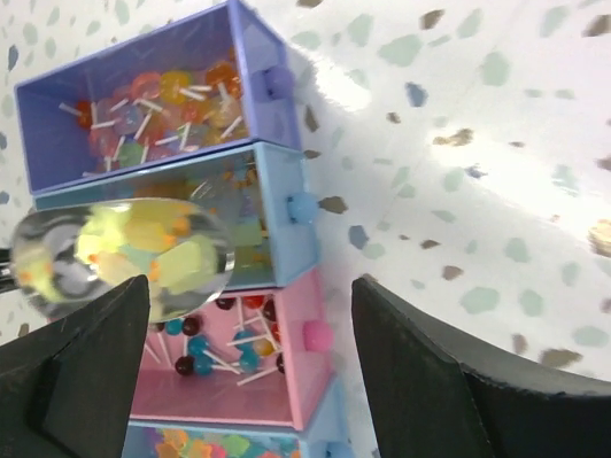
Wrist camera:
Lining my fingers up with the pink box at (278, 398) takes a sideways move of 17 mm right.
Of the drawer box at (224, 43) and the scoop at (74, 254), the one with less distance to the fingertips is the scoop.
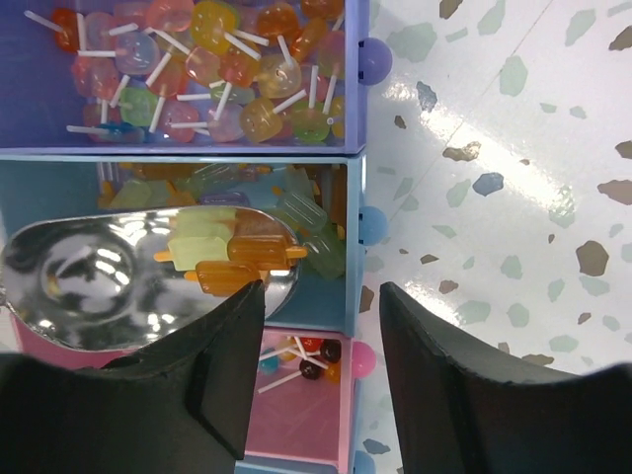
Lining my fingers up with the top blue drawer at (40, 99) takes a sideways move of 141 mm left.
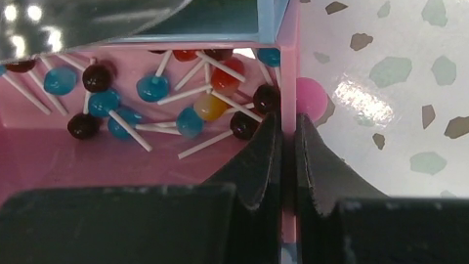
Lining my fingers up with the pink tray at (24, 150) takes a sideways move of 132 mm left.
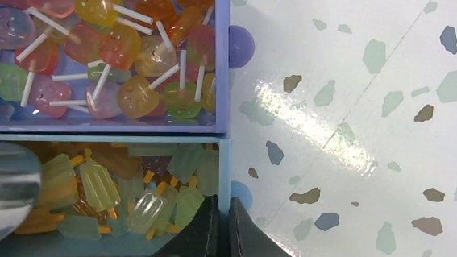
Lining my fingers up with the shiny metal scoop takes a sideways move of 104 mm left.
